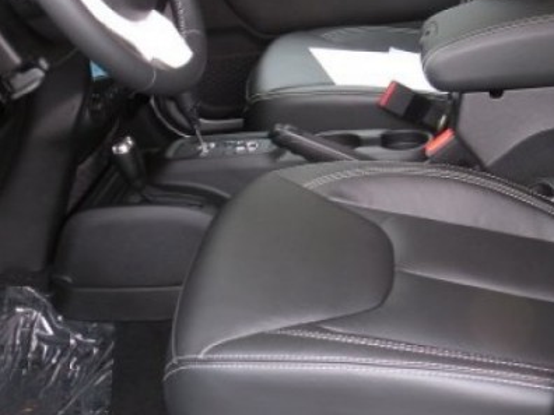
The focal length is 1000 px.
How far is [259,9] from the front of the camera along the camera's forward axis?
110 inches

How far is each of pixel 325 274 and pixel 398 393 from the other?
0.62 ft

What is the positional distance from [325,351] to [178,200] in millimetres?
912

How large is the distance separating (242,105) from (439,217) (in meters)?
1.51

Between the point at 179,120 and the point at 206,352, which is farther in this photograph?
the point at 179,120

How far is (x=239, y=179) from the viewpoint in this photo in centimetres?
193

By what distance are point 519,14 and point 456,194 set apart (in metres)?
0.41

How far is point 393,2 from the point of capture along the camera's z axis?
2762 mm

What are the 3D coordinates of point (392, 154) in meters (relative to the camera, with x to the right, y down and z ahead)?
(0.22, -0.10, 1.90)

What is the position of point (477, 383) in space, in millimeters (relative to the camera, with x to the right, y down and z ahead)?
(200, 174, 1023)

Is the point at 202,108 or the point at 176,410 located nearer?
the point at 176,410

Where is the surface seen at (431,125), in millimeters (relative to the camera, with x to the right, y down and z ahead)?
(303, -162, 1948)

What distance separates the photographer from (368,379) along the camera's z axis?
1036 mm

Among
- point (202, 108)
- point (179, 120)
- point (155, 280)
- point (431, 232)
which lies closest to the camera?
point (431, 232)

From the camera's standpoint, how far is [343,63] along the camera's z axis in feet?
7.05

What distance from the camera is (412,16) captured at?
2762 millimetres

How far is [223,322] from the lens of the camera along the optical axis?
1.11 m

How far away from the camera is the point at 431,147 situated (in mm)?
1817

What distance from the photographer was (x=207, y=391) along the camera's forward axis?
108 centimetres

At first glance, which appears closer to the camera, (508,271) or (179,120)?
(508,271)

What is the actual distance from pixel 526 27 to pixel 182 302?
76 centimetres

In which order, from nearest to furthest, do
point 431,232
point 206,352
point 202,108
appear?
point 206,352
point 431,232
point 202,108

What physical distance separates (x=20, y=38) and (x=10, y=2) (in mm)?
59
